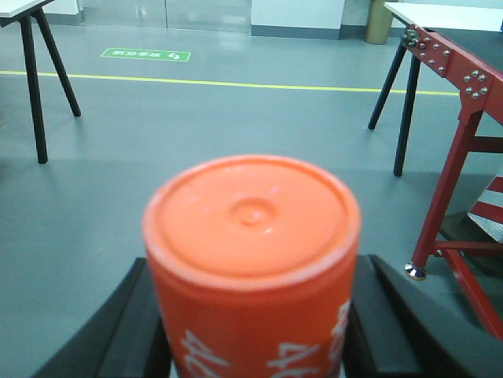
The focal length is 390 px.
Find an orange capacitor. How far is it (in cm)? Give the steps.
Pixel: (252, 235)
Opposite edges: (150, 266), (354, 266)
Size in the image = 354 − 150 = 204 px
Real size ≈ 4.7 cm
Distance = focal length × real size ÷ size in the image = 390 × 4.7 ÷ 204 = 9.0 cm
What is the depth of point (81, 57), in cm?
340.5
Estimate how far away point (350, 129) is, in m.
2.397
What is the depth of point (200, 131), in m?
2.379
